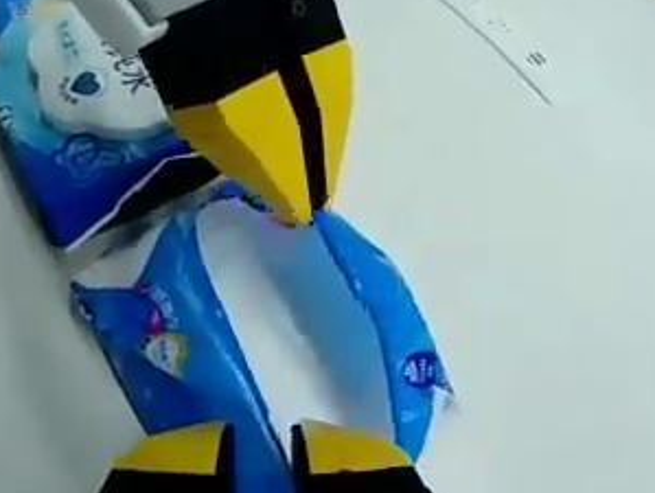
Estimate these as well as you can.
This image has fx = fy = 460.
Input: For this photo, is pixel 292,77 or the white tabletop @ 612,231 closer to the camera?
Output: Pixel 292,77.
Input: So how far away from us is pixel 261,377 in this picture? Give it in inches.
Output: Around 7.2 in.
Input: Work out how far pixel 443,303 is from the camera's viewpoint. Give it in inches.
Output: Around 8.6 in.
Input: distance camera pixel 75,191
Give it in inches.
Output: Around 6.4 in.
